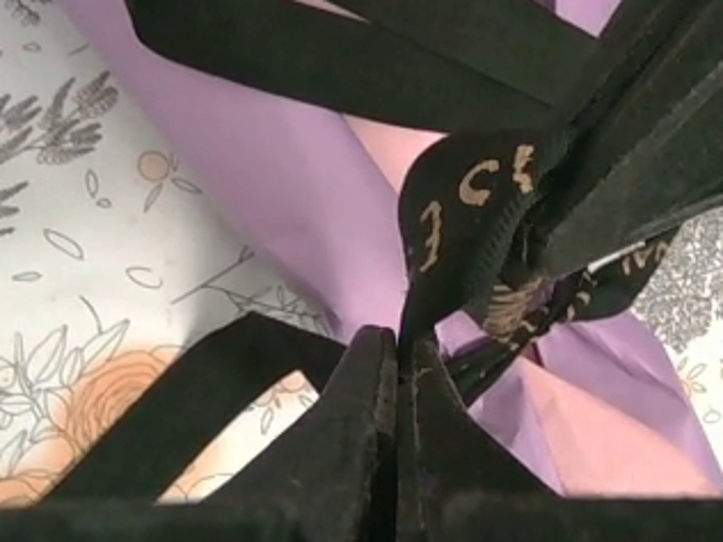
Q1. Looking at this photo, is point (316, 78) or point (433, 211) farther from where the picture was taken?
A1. Point (316, 78).

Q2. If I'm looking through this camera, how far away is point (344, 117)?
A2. 0.243m.

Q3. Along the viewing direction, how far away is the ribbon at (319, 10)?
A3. 0.218m.

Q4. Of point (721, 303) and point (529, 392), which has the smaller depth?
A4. Point (529, 392).

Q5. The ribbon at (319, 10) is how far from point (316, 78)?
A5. 0.017m.

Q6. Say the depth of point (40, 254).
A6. 0.259m.

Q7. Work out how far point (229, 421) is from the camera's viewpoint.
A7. 0.271m.

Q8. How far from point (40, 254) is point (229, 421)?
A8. 0.073m.

